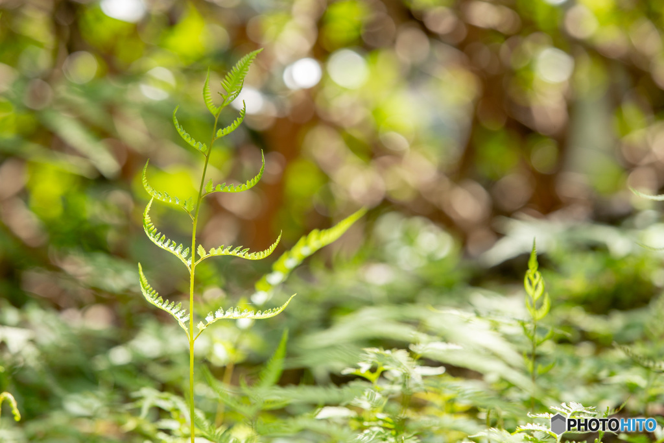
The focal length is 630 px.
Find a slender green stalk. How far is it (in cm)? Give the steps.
Pixel: (536, 314)
Endpoints: (533, 240), (533, 410)
Apparent span = 410 - 240 = 170 px
True span ≈ 20.0 cm
Distance from the camera = focal length × true span / apparent span = 630 × 20.0 / 170 = 74.1 cm
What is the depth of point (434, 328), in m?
0.973
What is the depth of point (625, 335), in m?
1.076
